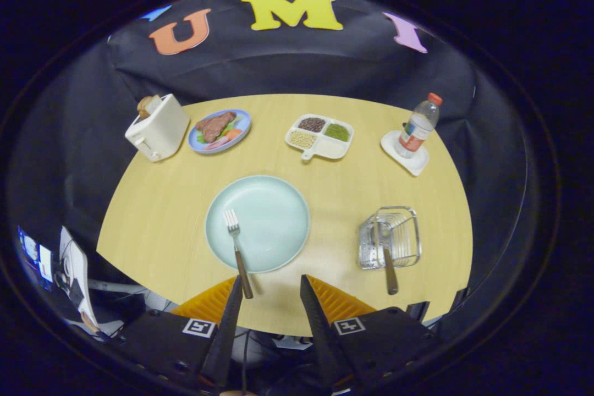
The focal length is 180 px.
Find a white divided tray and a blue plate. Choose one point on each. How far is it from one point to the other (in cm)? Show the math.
White divided tray: at (322, 146), depth ≈ 40.0 cm
Blue plate: at (268, 204), depth ≈ 35.3 cm
Difference across the image ≈ 20.4 cm
Depth difference = 40.0 − 35.3 = 4.7 cm
Distance = √(difference across the image² + depth difference²) = √(20.4² + 4.7²) = 20.9 cm
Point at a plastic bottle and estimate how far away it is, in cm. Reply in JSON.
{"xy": [413, 133], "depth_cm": 28.0}
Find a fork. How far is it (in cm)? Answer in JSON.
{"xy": [229, 215], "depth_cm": 34.9}
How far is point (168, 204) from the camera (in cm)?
38.7
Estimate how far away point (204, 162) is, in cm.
43.8
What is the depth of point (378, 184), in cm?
34.9
